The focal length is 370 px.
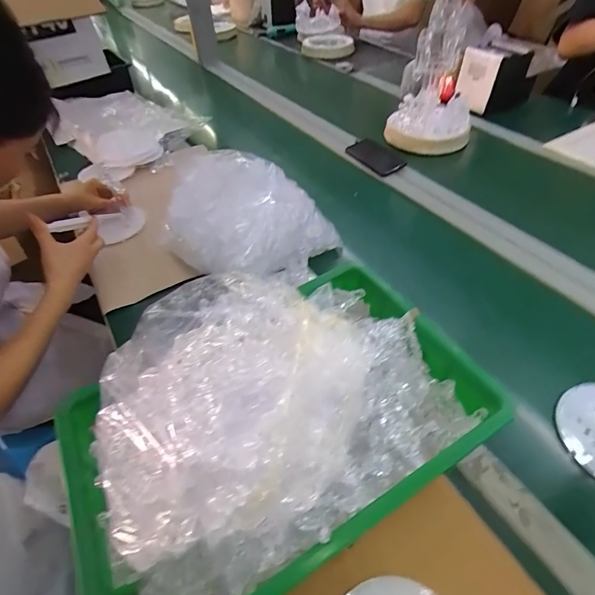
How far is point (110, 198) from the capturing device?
31.31 inches

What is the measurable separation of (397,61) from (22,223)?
122.8cm

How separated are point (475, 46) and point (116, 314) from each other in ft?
3.529

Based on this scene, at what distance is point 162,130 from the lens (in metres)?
1.021

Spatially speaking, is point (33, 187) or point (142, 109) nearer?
point (33, 187)

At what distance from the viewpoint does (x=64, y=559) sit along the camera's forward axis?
0.678 metres

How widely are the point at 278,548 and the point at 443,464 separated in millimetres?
165

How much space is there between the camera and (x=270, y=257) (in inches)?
21.94

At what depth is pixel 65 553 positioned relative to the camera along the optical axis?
675 millimetres

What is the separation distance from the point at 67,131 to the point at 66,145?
0.115 meters

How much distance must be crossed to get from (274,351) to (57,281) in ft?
1.377

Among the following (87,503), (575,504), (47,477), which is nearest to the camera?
(87,503)

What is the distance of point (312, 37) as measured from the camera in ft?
4.787

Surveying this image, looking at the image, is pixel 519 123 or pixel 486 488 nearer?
pixel 486 488

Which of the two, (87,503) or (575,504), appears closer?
(87,503)

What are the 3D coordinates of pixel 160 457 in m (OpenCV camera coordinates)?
(-0.112, 0.131, 0.298)

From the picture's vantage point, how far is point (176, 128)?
1023 mm

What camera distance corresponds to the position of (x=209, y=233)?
57.1cm

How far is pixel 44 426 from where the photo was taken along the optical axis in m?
0.723

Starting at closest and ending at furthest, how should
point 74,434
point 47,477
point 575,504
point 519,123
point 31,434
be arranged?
point 74,434 → point 575,504 → point 47,477 → point 31,434 → point 519,123

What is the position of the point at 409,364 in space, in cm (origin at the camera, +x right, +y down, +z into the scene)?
(13.4, 8.0, 43.8)

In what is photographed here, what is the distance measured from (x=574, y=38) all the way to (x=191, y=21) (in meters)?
1.352

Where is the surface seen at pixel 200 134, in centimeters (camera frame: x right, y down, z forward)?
(-27.0, -45.2, 101.3)
